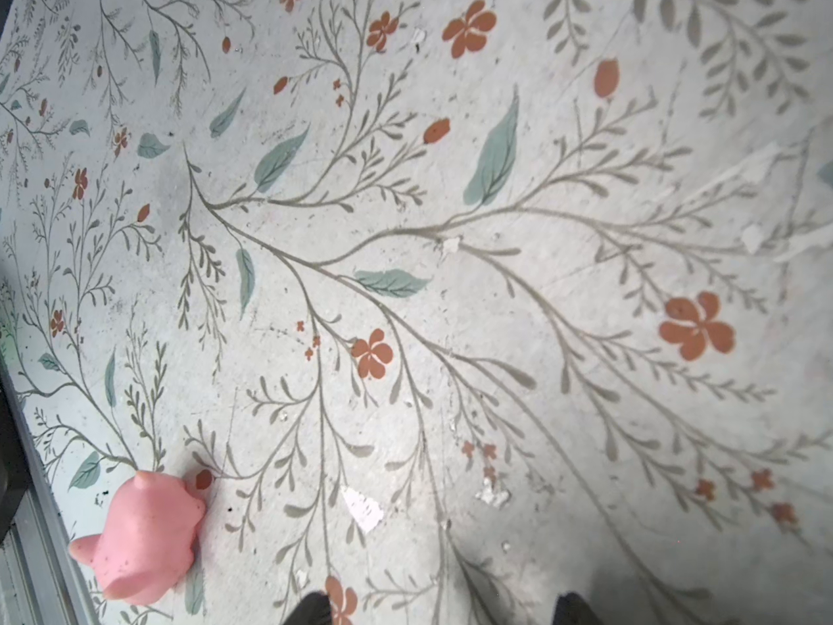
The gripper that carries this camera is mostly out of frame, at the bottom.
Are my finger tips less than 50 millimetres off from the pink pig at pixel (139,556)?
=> nope
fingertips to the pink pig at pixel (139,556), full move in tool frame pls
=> 103 millimetres left, 37 millimetres down and 48 millimetres forward
